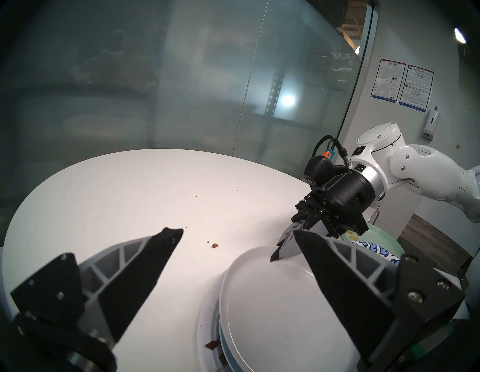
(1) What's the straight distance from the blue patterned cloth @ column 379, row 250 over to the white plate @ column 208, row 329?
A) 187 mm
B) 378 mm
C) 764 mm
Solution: B
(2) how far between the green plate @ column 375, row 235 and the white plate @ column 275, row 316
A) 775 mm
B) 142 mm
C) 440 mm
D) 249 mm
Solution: C
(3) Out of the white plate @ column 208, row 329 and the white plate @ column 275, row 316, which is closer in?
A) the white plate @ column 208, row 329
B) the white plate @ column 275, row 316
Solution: A
